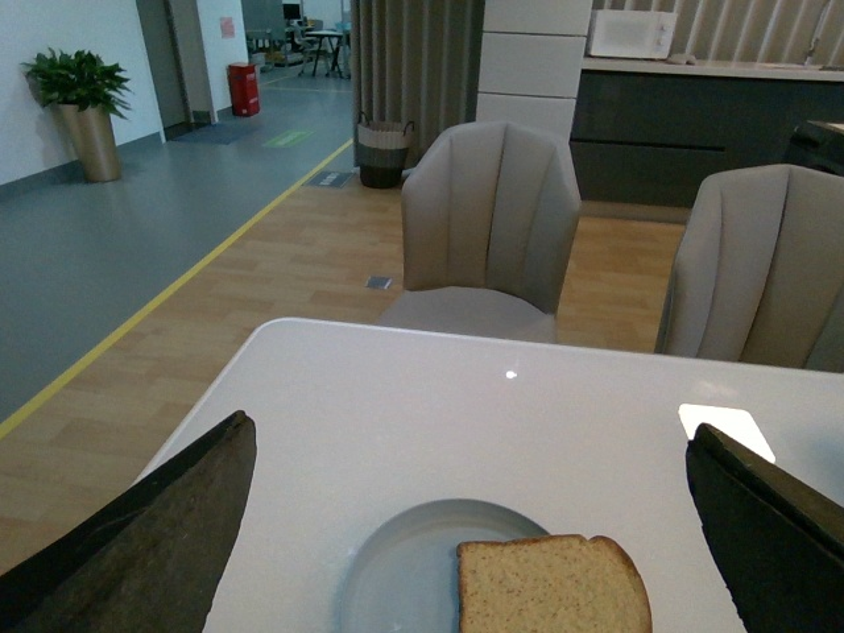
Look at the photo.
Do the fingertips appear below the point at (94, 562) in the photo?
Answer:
No
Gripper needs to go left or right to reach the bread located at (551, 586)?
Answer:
Right
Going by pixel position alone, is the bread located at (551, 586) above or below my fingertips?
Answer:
Below
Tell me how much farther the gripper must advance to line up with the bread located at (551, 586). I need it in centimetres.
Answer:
16.5 cm
